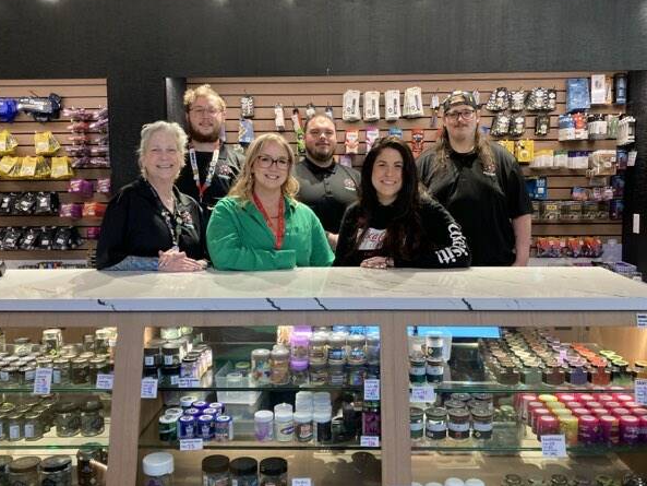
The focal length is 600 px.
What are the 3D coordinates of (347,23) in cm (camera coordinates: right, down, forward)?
(18, -166, 450)

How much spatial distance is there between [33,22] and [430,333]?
4225 millimetres

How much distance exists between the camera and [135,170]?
4685 millimetres

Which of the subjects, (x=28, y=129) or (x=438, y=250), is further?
(x=28, y=129)

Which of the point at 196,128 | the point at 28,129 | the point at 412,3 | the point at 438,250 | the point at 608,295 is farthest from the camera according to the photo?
the point at 28,129

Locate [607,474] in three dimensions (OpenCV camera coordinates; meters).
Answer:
(0.97, 0.79, 2.05)

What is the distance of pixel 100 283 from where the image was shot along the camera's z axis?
2.25 meters

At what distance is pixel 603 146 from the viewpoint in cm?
499

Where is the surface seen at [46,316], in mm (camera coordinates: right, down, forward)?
(-929, 245, 2001)

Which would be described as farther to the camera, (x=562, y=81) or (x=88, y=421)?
(x=562, y=81)

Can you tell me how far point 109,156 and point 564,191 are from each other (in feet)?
12.3

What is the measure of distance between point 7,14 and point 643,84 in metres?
5.01

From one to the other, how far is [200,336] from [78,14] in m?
3.59

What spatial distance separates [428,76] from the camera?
193 inches

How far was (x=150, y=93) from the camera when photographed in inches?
182

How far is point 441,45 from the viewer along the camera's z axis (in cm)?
449

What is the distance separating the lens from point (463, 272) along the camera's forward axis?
7.97 feet

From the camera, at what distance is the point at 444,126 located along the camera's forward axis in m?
3.43

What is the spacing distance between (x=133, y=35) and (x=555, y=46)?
3210mm

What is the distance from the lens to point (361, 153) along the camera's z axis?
5.00m

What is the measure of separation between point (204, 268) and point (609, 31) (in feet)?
12.0

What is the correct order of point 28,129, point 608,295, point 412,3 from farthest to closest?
1. point 28,129
2. point 412,3
3. point 608,295
